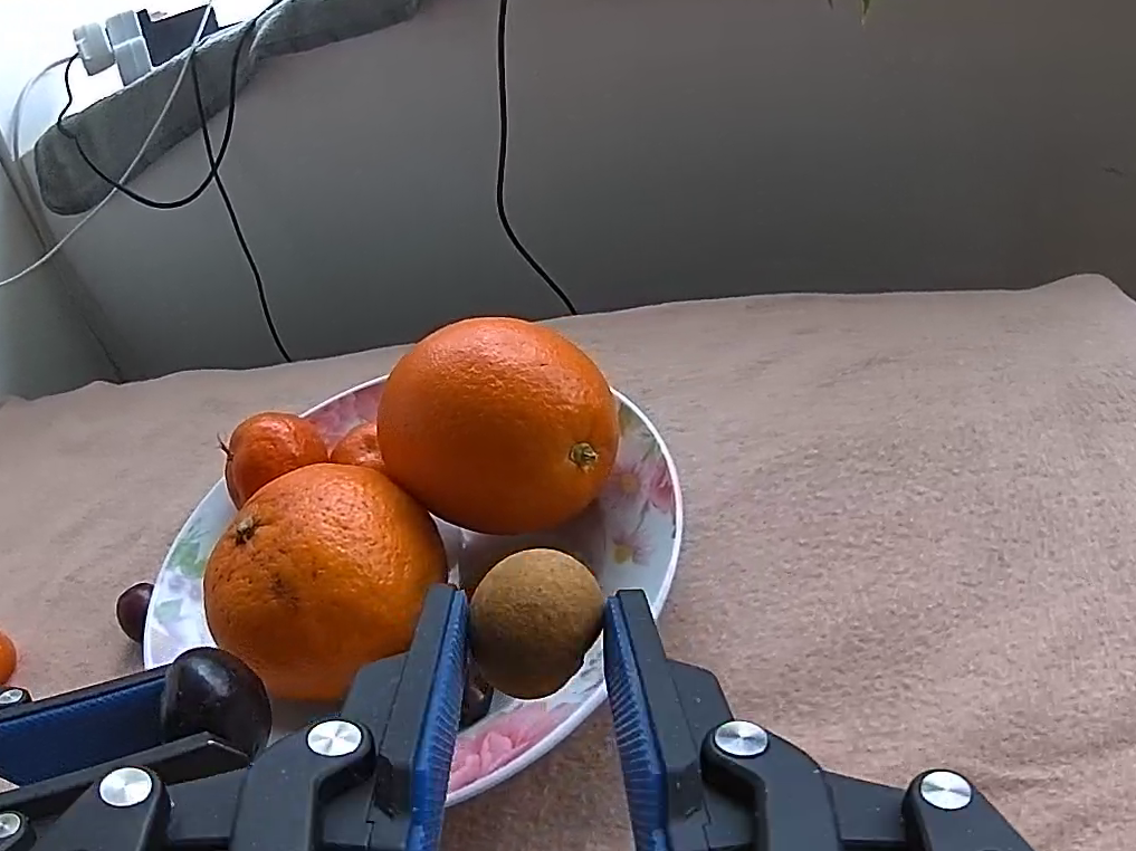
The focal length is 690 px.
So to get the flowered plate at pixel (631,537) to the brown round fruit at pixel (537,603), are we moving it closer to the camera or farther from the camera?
closer
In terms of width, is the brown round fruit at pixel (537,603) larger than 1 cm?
yes
